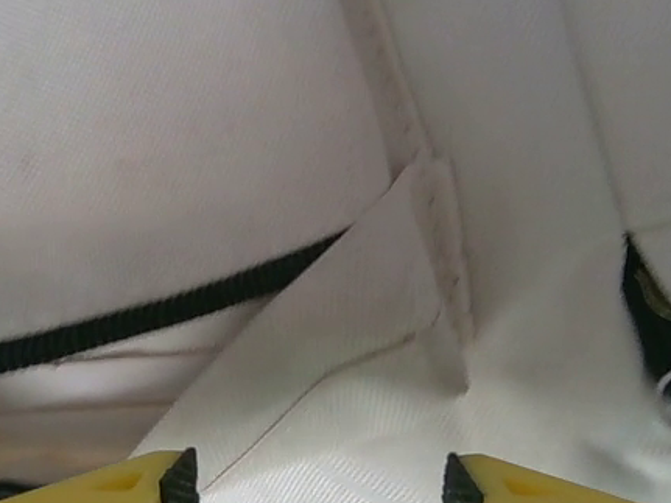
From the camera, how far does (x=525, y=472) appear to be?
0.083 metres

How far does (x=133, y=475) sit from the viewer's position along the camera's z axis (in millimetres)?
80

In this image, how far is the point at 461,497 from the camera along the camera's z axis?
0.085 m

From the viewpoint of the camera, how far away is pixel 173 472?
81 mm
